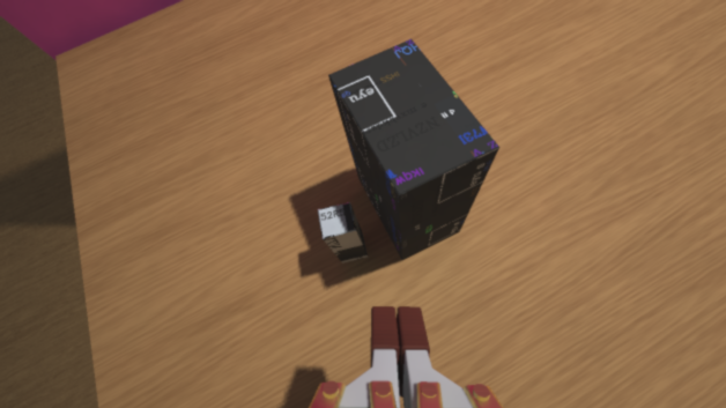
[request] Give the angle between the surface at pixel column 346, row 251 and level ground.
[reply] approximately 90 deg
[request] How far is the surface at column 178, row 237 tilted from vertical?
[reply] approximately 90 deg
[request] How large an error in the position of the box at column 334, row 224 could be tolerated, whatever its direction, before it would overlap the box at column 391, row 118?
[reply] approximately 22 mm
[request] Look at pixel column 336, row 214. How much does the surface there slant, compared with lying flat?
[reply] approximately 0 deg
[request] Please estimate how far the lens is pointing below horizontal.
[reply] approximately 64 deg
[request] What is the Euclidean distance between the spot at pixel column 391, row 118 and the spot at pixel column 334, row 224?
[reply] approximately 89 mm
